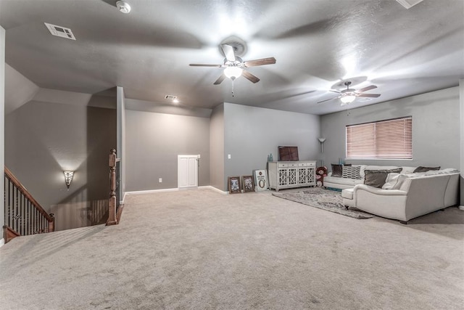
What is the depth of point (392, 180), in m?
3.535
